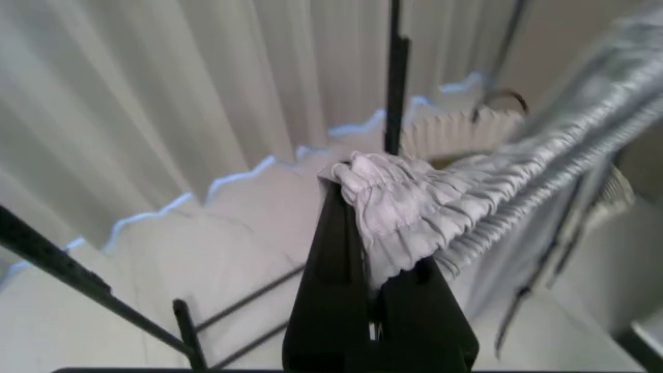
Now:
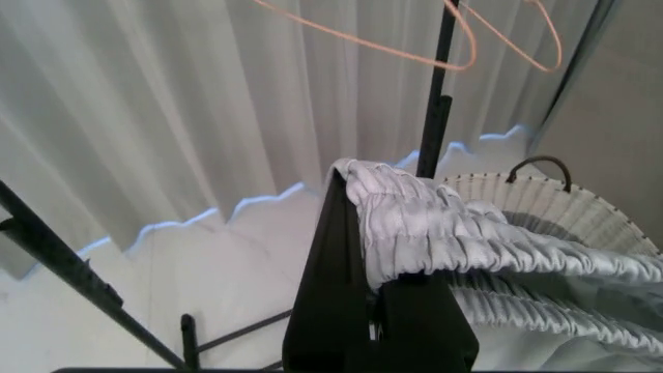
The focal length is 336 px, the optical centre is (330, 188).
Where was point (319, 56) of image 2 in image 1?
[272, 20]
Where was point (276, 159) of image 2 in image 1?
[243, 134]
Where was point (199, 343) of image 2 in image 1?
[195, 324]
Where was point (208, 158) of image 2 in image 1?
[173, 141]
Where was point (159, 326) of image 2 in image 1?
[150, 313]
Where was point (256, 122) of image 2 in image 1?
[217, 98]
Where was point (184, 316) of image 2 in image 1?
[175, 301]
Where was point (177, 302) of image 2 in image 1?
[165, 289]
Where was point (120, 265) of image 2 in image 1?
[99, 264]
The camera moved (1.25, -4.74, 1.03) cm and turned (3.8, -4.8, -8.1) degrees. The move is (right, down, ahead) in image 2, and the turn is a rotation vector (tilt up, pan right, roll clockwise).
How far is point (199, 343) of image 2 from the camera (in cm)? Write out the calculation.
Match in image 1: (195, 324)
Lens distortion: small
With the camera's turn undone = (195, 324) rotated by (-3.8, 4.8, 8.1) degrees = (204, 327)
Shift in y = 327 - 343 = -16 px
Pixels from centre = 327 - 188 = 139 px
Depth = (focal length * move down - pixels from centre * move ahead) / shift = (336 * (-4.74) - 139 * 1.03) / (-16) = (-1592.64 - 143.17) / (-16) = -1735.81 / (-16) = 108.5 cm
